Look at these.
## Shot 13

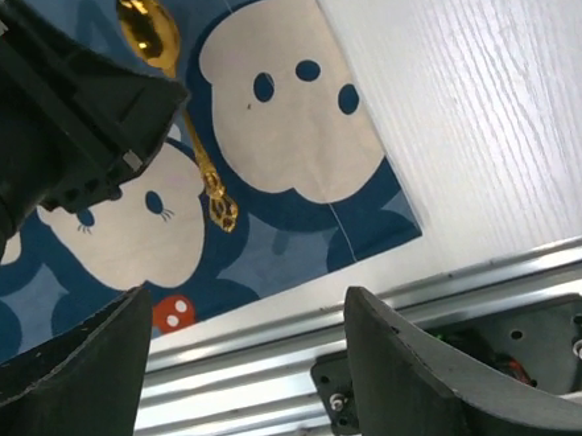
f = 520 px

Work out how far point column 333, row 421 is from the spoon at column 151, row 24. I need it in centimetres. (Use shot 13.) 32.3
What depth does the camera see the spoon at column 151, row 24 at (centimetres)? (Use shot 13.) 31.8
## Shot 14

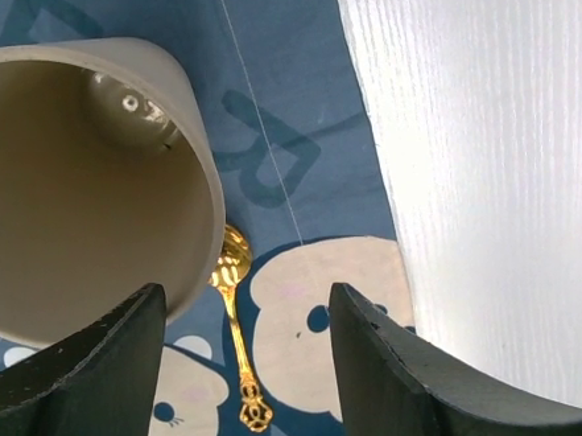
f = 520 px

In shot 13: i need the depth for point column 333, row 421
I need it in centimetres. 41.3
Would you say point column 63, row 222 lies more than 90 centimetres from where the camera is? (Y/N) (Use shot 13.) N.
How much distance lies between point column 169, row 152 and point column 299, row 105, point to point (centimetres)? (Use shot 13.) 9.9
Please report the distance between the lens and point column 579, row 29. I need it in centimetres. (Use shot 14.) 25.3
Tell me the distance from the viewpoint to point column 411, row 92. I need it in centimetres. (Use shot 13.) 33.0
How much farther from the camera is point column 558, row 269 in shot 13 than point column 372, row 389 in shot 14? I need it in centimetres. 25.7
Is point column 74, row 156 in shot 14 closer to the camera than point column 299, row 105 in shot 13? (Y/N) Y.
